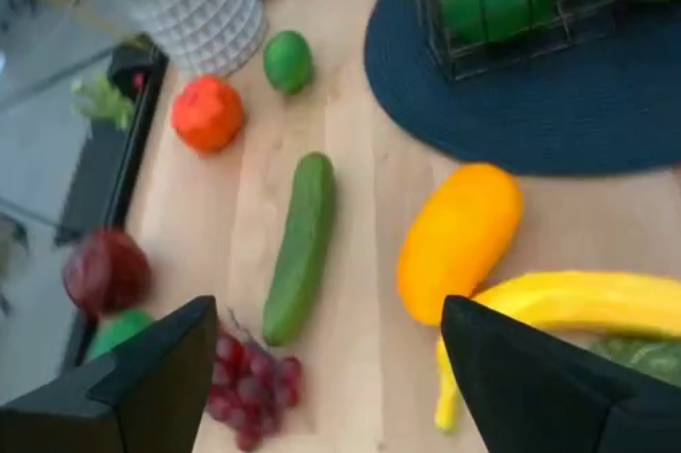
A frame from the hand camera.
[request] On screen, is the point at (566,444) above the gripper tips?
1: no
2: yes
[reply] 1
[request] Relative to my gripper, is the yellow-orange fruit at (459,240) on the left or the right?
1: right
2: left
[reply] 1
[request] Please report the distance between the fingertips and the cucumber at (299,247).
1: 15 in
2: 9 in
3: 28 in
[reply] 2
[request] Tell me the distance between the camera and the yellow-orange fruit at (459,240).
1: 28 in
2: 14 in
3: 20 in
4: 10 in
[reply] 4
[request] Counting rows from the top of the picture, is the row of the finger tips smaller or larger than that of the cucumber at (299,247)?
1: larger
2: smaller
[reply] 1
